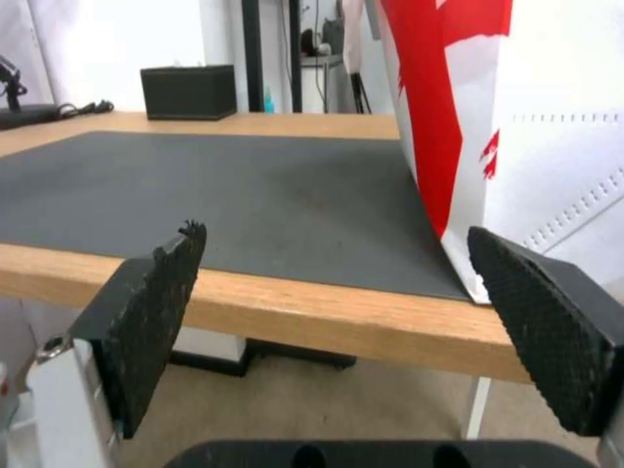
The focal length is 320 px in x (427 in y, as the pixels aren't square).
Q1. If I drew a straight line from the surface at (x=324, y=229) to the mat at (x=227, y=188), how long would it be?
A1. 16.4 centimeters or so.

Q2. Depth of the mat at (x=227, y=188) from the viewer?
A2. Approximately 43.4 centimeters.

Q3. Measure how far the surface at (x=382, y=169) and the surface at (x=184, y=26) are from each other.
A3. They're about 71.5 centimeters apart.

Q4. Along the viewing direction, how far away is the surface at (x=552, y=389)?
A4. It's roughly 8.8 centimeters from the lens.

